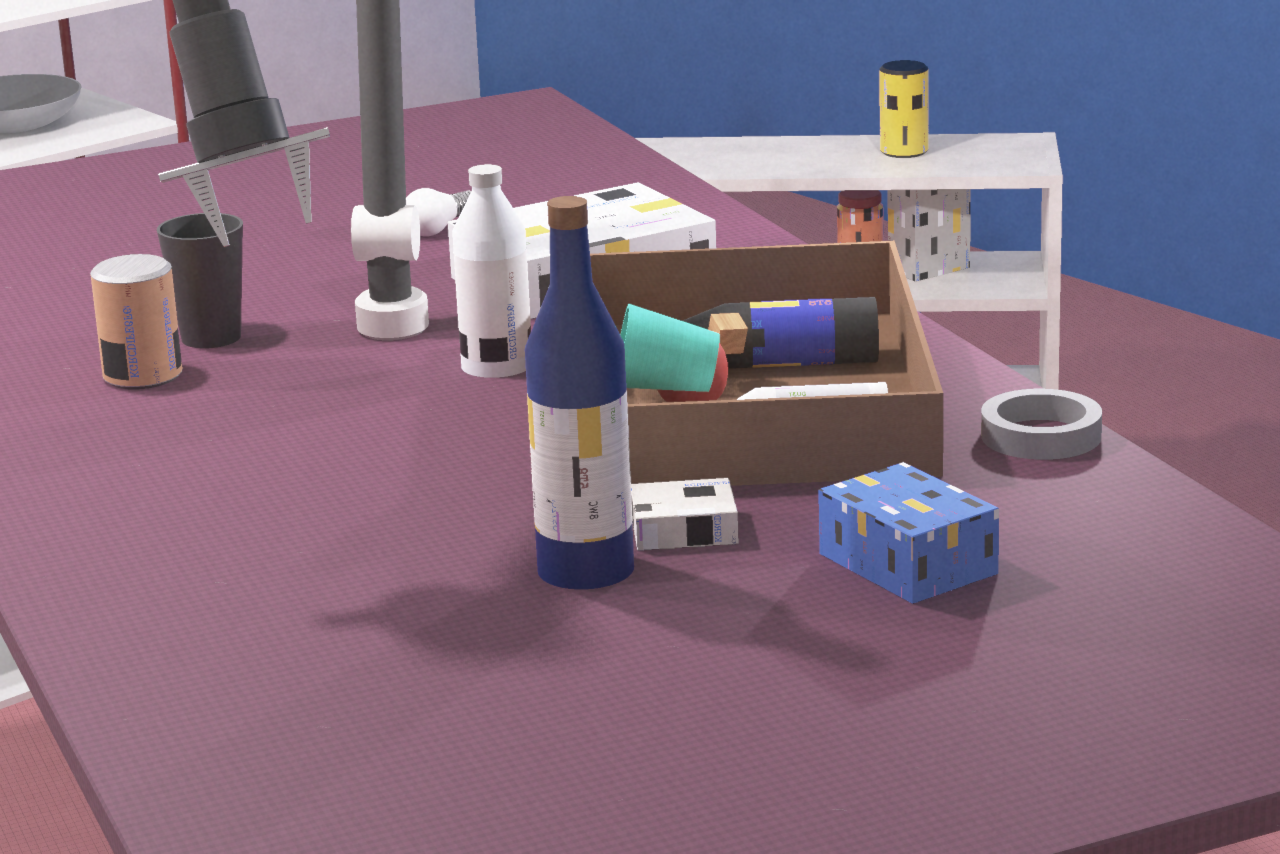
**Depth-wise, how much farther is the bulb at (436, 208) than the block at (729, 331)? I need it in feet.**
Around 1.5 feet.

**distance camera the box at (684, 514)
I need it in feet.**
Around 7.3 feet.

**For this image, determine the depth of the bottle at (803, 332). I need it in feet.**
Around 8.4 feet.

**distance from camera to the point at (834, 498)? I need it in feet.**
Around 7.1 feet.

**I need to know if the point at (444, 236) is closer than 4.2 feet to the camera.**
No.

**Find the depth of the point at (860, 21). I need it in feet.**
Around 18.9 feet.

